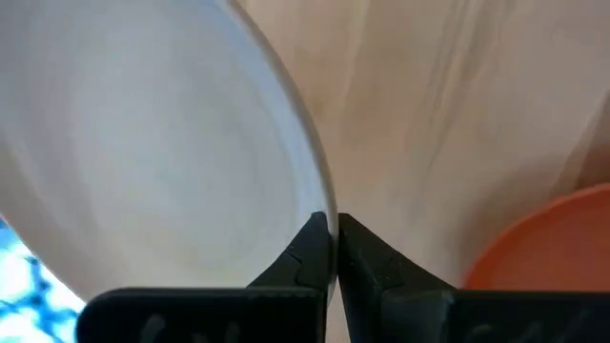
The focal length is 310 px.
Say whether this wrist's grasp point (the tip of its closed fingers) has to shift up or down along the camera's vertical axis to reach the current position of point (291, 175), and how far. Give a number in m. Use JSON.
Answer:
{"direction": "up", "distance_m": 0.018}

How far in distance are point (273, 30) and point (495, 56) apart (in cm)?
14.2

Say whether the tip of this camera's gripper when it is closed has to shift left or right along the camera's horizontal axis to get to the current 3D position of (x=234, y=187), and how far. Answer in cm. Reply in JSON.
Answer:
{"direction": "left", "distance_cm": 4.1}

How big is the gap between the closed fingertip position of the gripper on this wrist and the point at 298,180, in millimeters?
21

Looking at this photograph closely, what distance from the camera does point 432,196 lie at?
0.209 meters

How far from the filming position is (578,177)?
0.174 m

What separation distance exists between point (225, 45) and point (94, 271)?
15.3cm

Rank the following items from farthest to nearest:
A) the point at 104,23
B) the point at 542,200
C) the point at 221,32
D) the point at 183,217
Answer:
the point at 542,200, the point at 183,217, the point at 104,23, the point at 221,32

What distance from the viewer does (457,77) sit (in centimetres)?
18.2

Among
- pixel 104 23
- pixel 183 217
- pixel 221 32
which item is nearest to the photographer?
pixel 221 32

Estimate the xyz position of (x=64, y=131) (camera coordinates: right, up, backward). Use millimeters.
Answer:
(-123, 21, -155)

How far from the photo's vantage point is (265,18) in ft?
0.708

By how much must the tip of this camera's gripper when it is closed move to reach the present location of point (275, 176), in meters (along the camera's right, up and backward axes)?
(-0.022, 0.018, -0.009)

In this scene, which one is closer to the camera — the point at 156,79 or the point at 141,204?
the point at 156,79

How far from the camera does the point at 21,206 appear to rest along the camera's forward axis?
16.6cm

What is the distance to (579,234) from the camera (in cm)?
17.5

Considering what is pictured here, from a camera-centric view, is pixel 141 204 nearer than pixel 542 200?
Yes

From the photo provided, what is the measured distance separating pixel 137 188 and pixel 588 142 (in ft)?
0.798

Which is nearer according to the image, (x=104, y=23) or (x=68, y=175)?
(x=104, y=23)

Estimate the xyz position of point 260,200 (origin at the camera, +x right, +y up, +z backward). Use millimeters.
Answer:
(-19, -11, -127)

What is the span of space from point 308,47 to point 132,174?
0.137 m

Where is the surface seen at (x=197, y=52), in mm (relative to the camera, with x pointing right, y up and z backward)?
(-39, 44, -110)

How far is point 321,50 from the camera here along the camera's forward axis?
0.682 ft

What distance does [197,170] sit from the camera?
13.8 cm

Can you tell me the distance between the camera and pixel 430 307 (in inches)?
1.66

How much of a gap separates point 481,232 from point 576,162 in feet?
0.215

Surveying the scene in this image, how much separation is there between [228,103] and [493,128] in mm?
156
